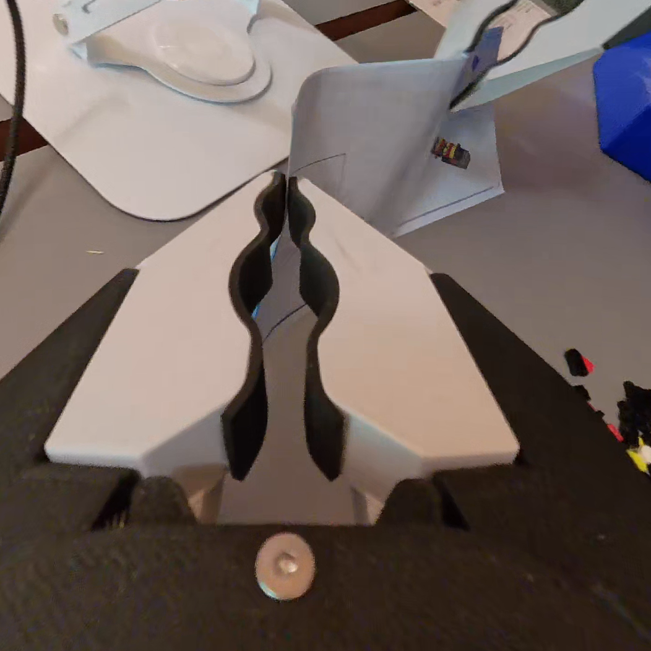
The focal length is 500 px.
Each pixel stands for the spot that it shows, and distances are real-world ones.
the spot at pixel (375, 431) distance from the spot at pixel (635, 331) - 12 inches
point-to-point distance the spot at pixel (577, 174)–the spot at pixel (7, 42) - 16 inches
measured depth of the spot at pixel (635, 331) - 13 inches
